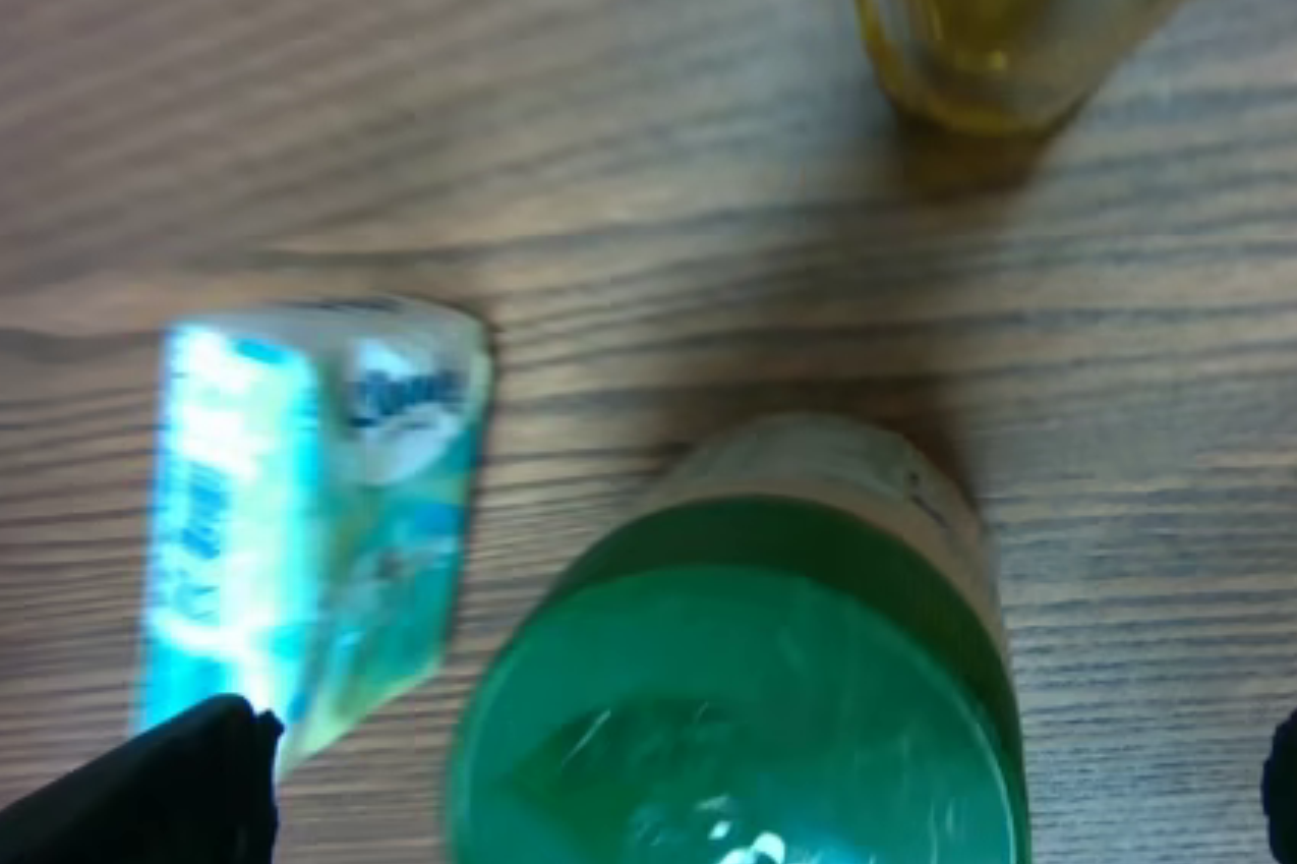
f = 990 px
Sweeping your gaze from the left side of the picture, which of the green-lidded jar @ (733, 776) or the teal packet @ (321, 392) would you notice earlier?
The teal packet.
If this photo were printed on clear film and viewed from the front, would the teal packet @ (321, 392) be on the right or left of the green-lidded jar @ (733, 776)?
Left.
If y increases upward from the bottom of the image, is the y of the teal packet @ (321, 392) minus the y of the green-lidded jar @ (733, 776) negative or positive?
Positive.
